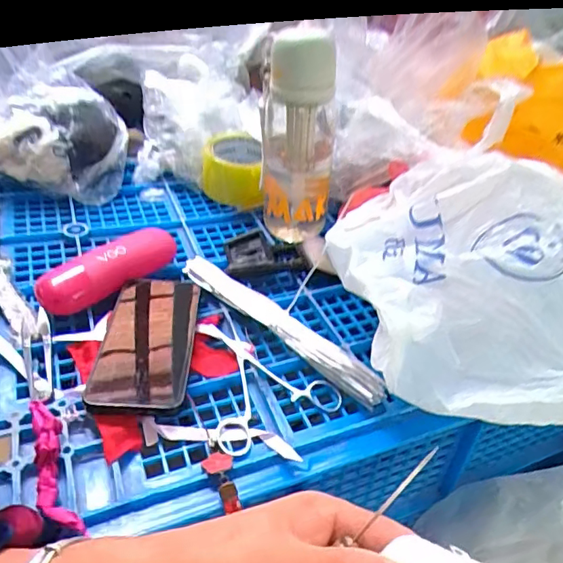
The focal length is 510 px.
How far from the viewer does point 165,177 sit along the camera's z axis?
0.69 meters

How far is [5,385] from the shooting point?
0.43 meters

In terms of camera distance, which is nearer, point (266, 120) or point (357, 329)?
point (357, 329)

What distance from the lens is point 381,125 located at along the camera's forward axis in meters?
0.54

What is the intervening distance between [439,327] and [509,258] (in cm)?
7.9

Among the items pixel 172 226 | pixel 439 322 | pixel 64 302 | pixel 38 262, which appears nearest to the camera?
pixel 439 322

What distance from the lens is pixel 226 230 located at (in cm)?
65.7

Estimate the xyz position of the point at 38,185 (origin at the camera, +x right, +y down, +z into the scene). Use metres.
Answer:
(-0.291, -0.115, 0.613)

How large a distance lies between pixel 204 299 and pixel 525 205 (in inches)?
12.35

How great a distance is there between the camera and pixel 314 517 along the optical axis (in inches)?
9.02

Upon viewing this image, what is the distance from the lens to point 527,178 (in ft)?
1.42

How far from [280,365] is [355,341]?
0.08 meters

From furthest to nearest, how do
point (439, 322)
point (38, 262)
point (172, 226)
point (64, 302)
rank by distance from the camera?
point (172, 226)
point (38, 262)
point (64, 302)
point (439, 322)

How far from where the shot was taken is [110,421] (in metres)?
0.40

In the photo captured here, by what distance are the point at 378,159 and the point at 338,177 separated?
0.05 meters

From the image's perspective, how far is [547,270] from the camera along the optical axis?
407mm

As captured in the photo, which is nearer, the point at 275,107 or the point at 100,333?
the point at 100,333

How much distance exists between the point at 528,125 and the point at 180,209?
18.40 inches

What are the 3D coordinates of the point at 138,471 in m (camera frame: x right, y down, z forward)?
(-0.107, 0.142, 0.383)

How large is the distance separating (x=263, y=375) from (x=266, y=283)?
158 mm

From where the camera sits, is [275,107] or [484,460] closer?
[484,460]

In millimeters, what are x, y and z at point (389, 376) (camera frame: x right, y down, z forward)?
(85, 75, 402)

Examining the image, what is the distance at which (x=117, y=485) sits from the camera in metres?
0.37
